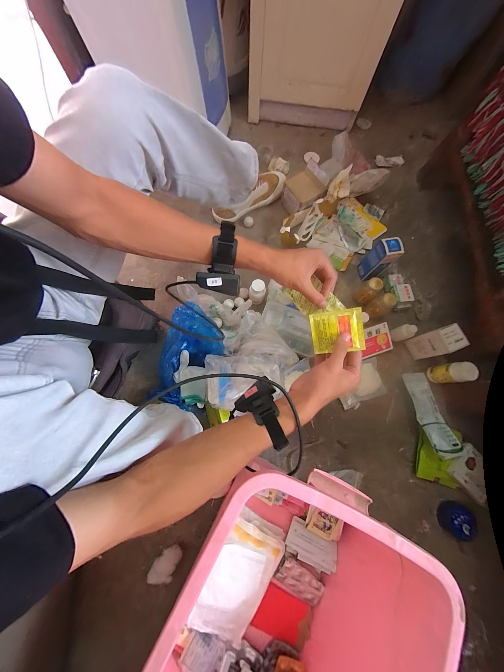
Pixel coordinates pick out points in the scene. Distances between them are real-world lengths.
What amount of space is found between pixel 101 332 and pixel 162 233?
258mm

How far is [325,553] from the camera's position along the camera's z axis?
467 mm

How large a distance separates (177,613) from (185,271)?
68.1 centimetres

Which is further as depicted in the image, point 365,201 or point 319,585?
point 365,201

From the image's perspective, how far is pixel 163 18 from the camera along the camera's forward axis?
45.7 cm

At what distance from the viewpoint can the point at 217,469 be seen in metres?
0.273

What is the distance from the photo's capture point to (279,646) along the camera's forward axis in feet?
1.403

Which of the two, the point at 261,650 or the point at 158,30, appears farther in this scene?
the point at 158,30

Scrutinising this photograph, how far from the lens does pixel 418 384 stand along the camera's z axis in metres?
0.597

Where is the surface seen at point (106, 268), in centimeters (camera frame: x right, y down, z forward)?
(-28.5, -13.3, 42.9)

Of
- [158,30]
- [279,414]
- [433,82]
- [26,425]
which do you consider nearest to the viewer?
[26,425]

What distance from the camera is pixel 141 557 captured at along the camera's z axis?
47.5cm

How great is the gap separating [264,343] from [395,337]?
39.0 centimetres

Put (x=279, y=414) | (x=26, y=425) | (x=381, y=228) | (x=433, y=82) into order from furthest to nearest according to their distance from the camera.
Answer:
(x=433, y=82), (x=381, y=228), (x=279, y=414), (x=26, y=425)

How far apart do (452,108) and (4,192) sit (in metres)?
1.399

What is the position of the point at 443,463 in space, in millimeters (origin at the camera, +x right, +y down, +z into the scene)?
(485, 322, 553)

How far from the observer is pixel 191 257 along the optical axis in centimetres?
33.0

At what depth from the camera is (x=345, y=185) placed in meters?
0.618

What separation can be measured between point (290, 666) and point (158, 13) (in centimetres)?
130.4

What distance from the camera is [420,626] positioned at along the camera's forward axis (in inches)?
12.21

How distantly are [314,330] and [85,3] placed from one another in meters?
0.818

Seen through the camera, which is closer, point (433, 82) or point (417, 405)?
point (417, 405)

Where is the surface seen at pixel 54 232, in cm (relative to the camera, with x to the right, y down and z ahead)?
(-33.3, -17.4, 36.9)
